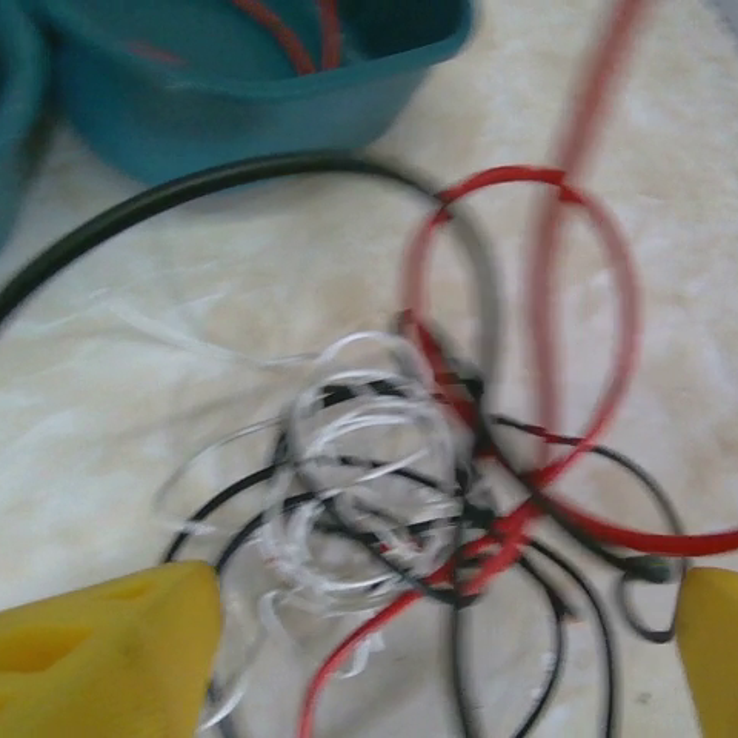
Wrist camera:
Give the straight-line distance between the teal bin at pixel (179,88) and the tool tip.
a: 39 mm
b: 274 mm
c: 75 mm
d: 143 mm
d: 143 mm
